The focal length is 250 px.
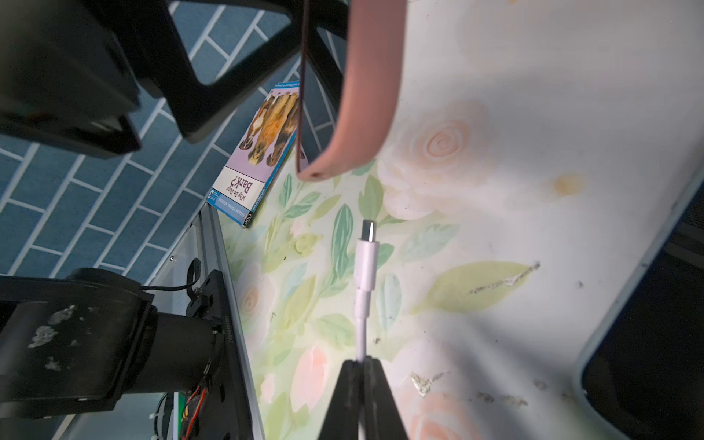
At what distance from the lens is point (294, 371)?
0.191 metres

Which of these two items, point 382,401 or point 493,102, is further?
point 493,102

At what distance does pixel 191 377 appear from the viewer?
220 millimetres

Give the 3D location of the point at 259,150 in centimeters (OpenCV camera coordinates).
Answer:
(-14.7, -11.1, 37.9)

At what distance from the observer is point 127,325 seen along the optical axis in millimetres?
181

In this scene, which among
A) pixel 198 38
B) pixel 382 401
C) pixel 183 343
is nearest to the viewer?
pixel 382 401

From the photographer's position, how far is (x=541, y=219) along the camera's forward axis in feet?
0.423

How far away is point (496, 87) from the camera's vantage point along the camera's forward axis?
177 millimetres

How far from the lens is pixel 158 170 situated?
0.412m

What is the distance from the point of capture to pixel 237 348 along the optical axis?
0.238m

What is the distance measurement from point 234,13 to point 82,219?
38.4 cm

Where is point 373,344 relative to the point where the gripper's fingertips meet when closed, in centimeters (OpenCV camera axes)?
(1.1, 1.9, 6.4)

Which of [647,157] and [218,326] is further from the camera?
[218,326]

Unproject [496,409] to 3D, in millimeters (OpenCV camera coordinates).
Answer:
(64, 76, 111)

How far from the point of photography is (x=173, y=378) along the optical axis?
0.689 feet

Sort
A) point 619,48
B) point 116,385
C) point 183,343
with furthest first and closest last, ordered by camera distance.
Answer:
1. point 183,343
2. point 116,385
3. point 619,48

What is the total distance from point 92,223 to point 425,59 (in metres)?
0.539

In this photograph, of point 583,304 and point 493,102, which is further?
point 493,102

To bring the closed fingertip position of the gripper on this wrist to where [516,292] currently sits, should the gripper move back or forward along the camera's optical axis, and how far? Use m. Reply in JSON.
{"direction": "forward", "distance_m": 0.028}

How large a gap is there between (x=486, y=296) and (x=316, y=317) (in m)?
0.125

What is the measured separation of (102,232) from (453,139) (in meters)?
0.550

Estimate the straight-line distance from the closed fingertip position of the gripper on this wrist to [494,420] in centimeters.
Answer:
7.0

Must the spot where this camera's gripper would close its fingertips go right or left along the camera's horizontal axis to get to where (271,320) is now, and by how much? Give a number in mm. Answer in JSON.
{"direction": "left", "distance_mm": 79}

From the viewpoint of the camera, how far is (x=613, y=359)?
0.091 m

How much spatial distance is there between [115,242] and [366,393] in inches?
21.63

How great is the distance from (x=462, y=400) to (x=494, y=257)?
6.9 centimetres

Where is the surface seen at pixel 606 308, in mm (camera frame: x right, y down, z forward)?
(104, 31, 102)
